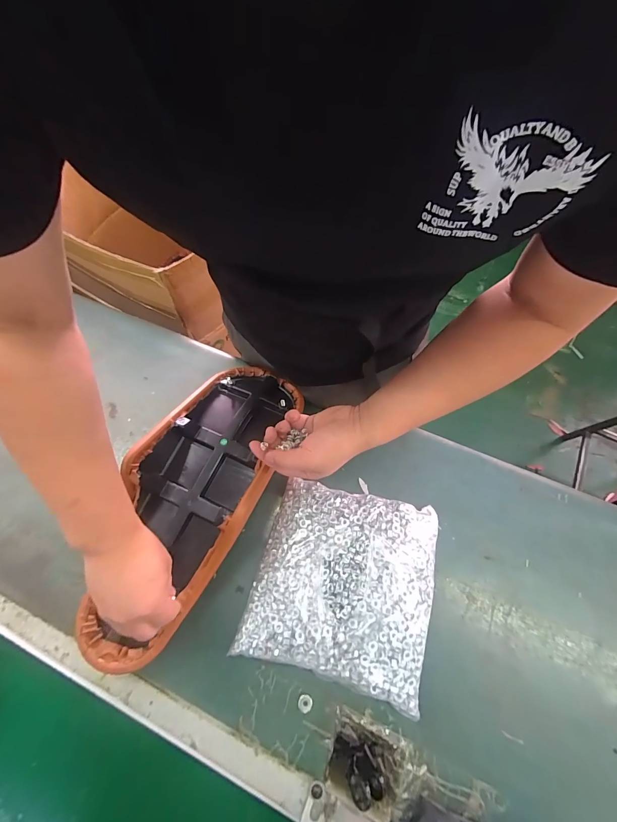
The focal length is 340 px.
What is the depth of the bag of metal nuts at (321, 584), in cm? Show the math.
Edge pixels: (361, 480), (298, 668)
Real span ≈ 28.0 cm
Span in the image = √((361 − 298)² + (668 − 480)²) = 198 px
Distance = focal length × real span / span in the image = 340 × 28.0 / 198 = 48.1 cm
